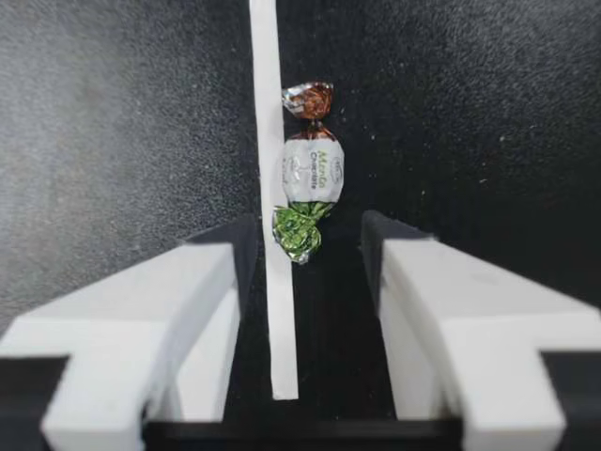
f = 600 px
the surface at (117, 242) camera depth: 20.8 cm.
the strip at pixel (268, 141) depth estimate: 20.6 cm.
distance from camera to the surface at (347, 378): 20.6 cm.
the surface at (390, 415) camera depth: 20.5 cm.
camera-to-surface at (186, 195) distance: 21.0 cm.
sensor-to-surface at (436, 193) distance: 20.5 cm.
